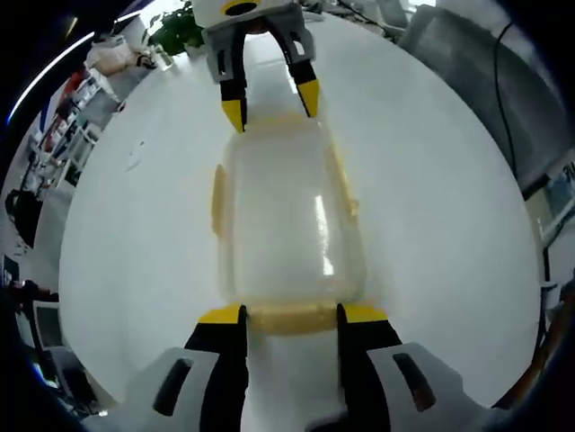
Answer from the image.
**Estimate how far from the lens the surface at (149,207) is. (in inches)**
7.5

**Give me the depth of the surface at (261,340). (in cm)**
12.0

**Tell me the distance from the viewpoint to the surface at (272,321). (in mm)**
124

